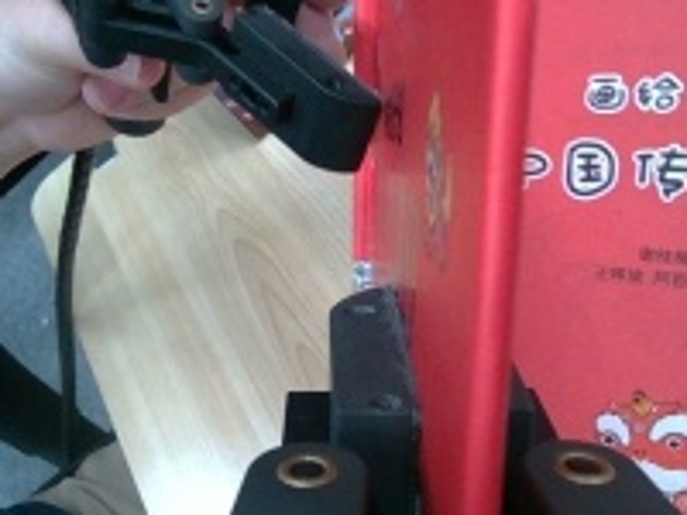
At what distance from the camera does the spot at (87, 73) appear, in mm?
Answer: ~258 millimeters
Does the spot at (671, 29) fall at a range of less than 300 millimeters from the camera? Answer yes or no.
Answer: Yes
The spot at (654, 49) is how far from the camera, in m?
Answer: ~0.191 meters
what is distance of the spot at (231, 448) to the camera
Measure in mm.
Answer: ~412 millimeters
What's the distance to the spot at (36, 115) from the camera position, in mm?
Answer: ~289 millimeters
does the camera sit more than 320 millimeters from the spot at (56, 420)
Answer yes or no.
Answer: Yes
